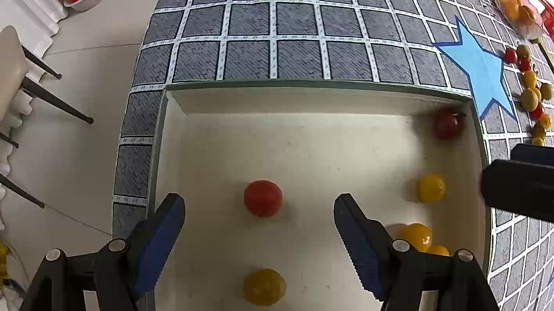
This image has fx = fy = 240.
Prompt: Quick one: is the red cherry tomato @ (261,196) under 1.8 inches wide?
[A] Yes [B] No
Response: A

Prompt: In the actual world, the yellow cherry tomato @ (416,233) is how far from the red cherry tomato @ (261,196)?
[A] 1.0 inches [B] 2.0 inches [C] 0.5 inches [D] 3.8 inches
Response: D

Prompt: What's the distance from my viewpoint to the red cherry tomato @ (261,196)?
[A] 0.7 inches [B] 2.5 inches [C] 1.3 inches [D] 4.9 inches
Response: D

